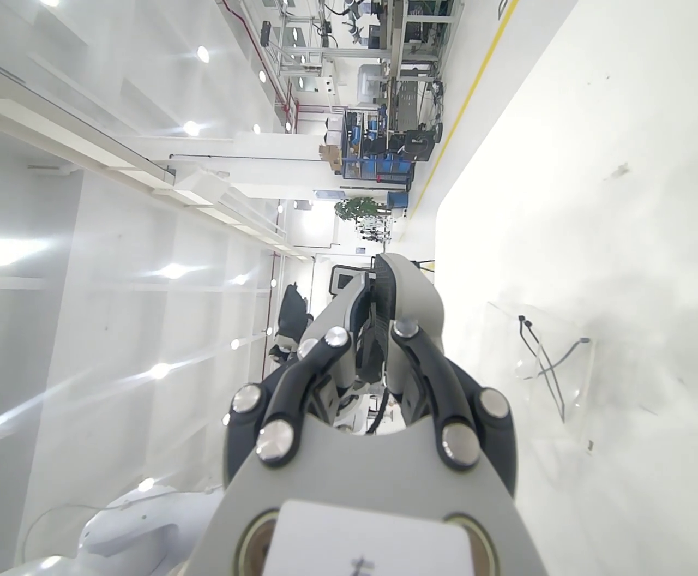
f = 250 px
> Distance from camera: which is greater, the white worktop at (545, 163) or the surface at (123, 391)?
the surface at (123, 391)
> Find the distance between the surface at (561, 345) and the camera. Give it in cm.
21.5 cm
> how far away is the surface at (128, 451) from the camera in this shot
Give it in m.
4.134 m
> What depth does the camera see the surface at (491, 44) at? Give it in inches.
74.1 in
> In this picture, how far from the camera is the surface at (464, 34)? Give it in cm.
249.4 cm
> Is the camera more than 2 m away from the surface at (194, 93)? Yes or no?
yes
